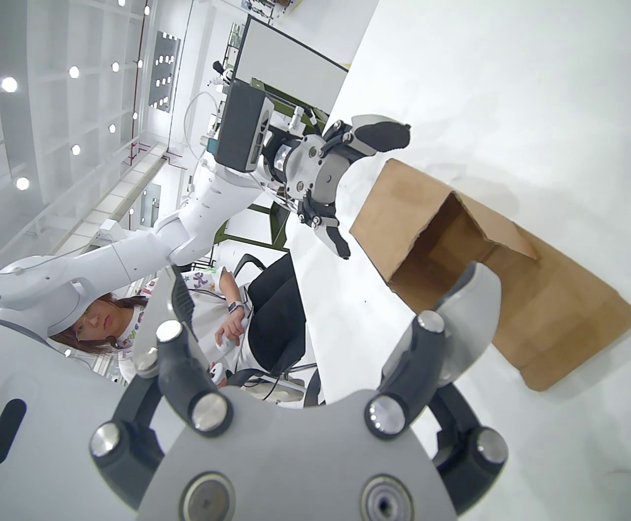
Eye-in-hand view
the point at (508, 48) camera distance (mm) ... 196
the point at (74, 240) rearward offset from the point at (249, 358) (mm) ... 3852
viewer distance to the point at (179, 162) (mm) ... 6130
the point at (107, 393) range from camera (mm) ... 335
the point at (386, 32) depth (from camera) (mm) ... 385
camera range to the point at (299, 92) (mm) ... 1271
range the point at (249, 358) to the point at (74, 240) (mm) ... 6068
